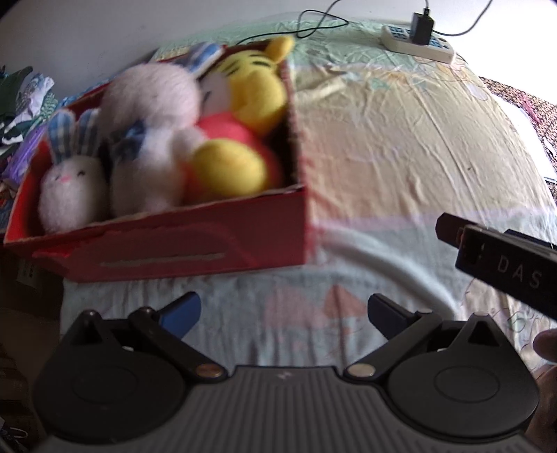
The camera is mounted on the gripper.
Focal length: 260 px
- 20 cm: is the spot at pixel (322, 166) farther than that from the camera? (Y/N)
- Y
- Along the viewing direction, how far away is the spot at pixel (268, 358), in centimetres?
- About 21.4 cm
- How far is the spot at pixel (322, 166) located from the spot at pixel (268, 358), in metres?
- About 0.215 m
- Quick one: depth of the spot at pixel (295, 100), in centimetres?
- About 34.1 cm
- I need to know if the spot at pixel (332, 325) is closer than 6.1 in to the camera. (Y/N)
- N
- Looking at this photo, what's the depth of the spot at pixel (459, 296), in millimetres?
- About 223 mm
